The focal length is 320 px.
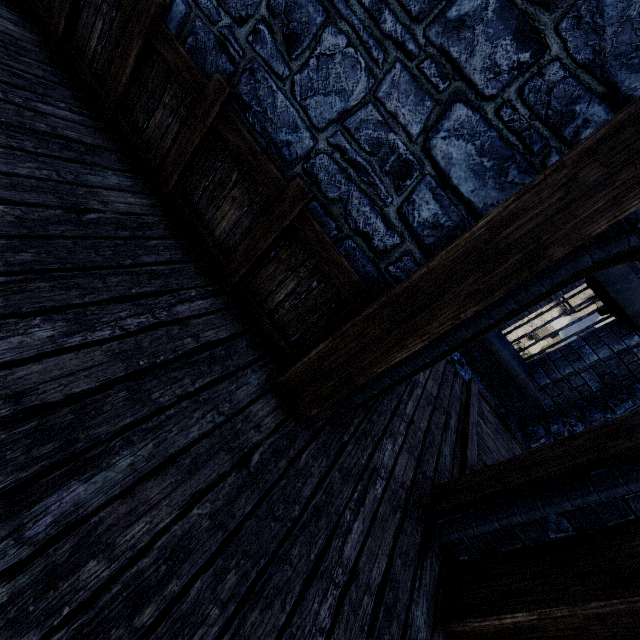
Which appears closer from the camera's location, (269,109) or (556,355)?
(269,109)

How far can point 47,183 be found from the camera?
84.0 inches

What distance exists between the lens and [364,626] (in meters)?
1.88

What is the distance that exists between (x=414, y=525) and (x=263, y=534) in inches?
61.5

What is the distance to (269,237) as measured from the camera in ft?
7.94

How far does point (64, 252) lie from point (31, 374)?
835 mm

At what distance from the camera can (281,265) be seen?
2.51 metres

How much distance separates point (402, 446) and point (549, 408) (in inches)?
204

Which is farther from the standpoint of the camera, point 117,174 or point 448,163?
point 117,174

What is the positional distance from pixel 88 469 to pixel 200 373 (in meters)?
0.80

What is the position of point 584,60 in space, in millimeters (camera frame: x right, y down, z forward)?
(1273, -1249, 1540)

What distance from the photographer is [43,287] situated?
1.73m

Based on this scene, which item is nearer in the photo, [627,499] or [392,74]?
[392,74]

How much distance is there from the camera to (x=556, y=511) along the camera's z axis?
2188 millimetres

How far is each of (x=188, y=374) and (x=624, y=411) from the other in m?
7.12

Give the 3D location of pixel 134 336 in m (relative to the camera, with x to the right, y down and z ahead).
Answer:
(-1.12, 0.10, 1.93)

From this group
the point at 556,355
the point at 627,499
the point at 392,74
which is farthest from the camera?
the point at 556,355

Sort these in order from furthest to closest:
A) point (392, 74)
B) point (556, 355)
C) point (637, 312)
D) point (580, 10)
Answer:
1. point (556, 355)
2. point (637, 312)
3. point (392, 74)
4. point (580, 10)

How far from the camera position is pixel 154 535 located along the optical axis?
144 cm

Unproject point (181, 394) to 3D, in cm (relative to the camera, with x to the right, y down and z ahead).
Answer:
(-83, 45, 193)

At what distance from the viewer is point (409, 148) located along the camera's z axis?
6.40 ft

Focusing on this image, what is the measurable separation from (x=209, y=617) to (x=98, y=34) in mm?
4353

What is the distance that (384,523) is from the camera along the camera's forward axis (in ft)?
8.16
